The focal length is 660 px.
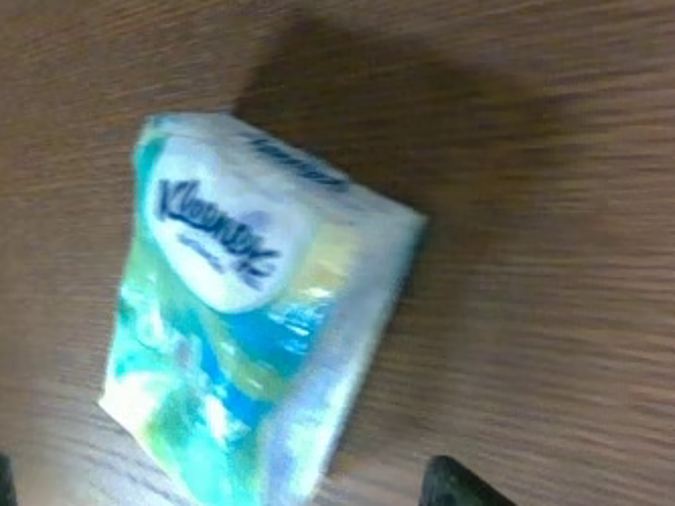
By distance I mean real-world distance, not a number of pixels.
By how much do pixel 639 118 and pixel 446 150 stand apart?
0.03 meters

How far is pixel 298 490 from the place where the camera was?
137 millimetres

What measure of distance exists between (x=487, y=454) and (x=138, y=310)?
0.07 meters

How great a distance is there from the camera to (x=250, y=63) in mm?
137

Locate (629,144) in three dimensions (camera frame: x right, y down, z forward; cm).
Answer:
(4.1, -1.6, 10.4)

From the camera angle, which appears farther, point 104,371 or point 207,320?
point 104,371

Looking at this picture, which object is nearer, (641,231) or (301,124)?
(641,231)

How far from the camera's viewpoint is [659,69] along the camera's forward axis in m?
0.10

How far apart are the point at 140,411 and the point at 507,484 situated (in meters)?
0.08

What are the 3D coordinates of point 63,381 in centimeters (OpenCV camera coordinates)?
(-9.2, 4.4, 21.0)

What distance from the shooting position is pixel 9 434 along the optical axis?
24.3 centimetres

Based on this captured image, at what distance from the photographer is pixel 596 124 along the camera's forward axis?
0.347ft

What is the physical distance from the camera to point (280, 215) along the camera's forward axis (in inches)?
4.27

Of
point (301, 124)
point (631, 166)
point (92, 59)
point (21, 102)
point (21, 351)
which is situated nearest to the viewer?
point (631, 166)

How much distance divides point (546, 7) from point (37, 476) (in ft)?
0.77

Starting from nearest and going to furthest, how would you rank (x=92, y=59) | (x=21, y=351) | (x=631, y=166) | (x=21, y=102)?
(x=631, y=166), (x=92, y=59), (x=21, y=102), (x=21, y=351)

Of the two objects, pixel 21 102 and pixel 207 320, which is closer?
pixel 207 320

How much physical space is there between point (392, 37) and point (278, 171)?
0.100 ft

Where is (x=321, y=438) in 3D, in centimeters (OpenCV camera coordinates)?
(-0.4, 3.7, 13.2)

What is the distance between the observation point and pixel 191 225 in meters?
0.12

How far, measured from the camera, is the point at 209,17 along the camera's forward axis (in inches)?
5.48

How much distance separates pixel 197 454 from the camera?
128mm

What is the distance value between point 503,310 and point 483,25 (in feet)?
0.16
